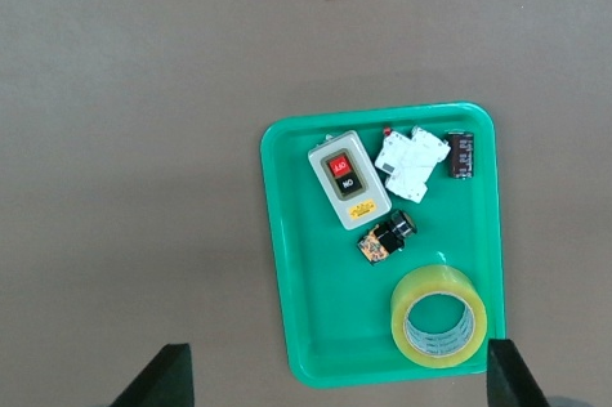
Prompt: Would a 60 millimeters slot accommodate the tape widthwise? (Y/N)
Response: N.

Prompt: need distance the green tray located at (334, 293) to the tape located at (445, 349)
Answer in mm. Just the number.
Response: 149

